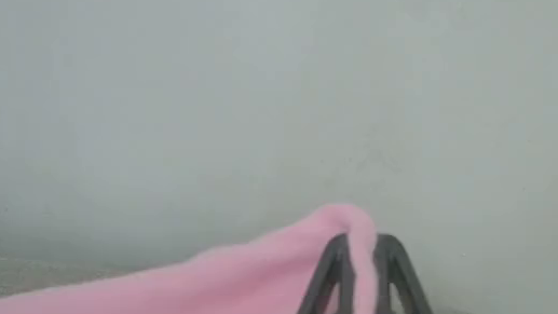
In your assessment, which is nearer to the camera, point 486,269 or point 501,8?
point 501,8

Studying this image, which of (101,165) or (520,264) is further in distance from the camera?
(520,264)

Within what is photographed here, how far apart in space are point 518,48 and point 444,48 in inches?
2.44

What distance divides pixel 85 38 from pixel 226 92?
105 millimetres

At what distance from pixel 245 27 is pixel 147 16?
0.069 meters

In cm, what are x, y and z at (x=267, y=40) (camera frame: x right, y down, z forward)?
(-0.7, -8.7, 42.3)

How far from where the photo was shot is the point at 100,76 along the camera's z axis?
1.456ft

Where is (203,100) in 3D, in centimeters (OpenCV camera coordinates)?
(-5.8, -4.4, 45.3)

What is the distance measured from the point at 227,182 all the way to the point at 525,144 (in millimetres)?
276

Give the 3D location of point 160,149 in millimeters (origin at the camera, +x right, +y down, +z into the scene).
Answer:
(-98, -5, 479)

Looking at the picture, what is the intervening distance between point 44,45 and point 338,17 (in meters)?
0.215

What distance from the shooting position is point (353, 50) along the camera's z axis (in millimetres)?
425

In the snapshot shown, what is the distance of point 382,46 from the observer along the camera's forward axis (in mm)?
422

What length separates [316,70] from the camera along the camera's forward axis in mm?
436

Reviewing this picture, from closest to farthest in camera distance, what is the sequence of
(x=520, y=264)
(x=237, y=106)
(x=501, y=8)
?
(x=501, y=8) → (x=237, y=106) → (x=520, y=264)

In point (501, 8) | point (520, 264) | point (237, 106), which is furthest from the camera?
point (520, 264)

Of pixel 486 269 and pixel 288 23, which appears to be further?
pixel 486 269

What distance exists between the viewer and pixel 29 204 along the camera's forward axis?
20.27 inches

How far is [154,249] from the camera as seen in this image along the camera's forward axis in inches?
21.47

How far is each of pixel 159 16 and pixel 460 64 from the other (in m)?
0.232

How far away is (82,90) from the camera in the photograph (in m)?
0.450

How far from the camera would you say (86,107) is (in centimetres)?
45.9

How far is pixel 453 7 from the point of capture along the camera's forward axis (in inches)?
15.80
